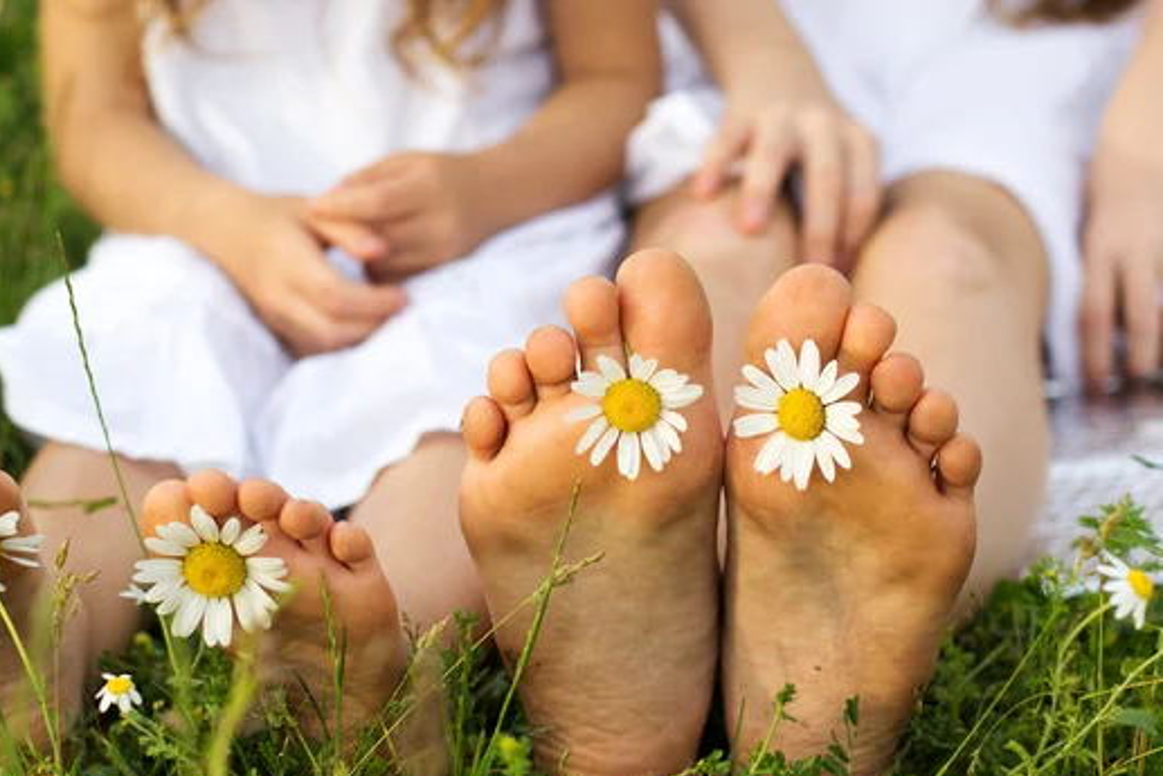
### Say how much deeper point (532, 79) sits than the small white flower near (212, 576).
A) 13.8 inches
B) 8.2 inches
A

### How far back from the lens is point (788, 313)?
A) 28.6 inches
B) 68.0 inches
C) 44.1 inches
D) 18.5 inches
A

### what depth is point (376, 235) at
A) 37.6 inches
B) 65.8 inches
A

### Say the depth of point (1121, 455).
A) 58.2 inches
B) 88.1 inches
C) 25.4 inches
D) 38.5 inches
D

